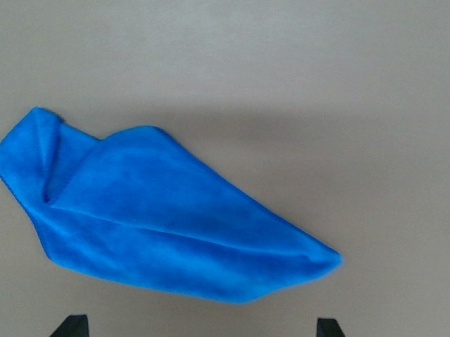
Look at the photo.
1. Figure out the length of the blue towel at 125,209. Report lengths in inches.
13 inches
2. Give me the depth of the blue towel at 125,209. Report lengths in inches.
15 inches
